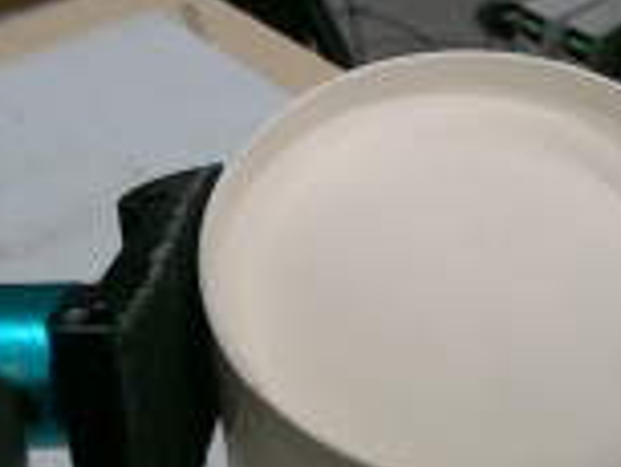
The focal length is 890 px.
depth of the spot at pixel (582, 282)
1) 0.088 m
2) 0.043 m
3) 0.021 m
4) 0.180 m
1
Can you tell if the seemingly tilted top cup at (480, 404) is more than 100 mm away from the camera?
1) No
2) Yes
1
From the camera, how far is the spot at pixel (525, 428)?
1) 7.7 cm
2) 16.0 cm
1
